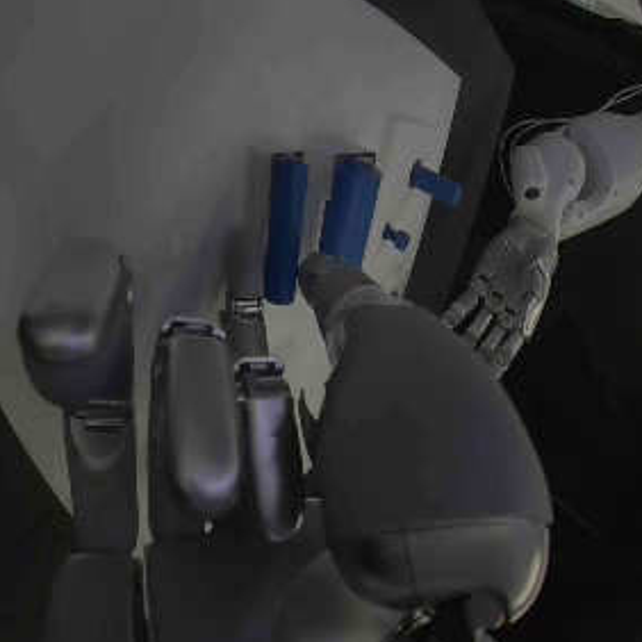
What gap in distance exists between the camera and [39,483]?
91 millimetres

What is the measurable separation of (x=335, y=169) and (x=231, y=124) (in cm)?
5.4

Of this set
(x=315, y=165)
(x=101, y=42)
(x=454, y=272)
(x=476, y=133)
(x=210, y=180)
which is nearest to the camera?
(x=101, y=42)

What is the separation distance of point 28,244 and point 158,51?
0.062 meters

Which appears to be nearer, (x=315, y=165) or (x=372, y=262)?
(x=315, y=165)

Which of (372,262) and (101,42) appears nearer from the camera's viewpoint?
(101,42)

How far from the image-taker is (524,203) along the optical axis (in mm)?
337

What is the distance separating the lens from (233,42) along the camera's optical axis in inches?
3.60

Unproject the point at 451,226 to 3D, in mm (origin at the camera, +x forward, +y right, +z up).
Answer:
(462, 212, 122)

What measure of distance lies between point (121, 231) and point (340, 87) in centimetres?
12.2

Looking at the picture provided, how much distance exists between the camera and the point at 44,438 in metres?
0.086

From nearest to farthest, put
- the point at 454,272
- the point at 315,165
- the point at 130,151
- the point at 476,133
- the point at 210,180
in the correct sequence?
the point at 130,151
the point at 210,180
the point at 315,165
the point at 476,133
the point at 454,272

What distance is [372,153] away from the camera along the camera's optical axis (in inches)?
6.15

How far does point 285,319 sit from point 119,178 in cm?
12.4

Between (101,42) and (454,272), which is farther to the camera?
(454,272)

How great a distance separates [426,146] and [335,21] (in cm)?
15.8

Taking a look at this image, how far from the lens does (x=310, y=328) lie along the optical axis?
0.222 metres

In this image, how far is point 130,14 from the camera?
61mm

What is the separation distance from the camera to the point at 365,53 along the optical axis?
0.486ft

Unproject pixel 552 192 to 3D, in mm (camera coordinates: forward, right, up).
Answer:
(318, 296, 131)

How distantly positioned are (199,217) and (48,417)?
0.290 feet

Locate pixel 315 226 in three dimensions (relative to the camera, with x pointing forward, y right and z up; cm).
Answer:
(15.5, -0.3, 3.9)

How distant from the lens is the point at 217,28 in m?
0.084
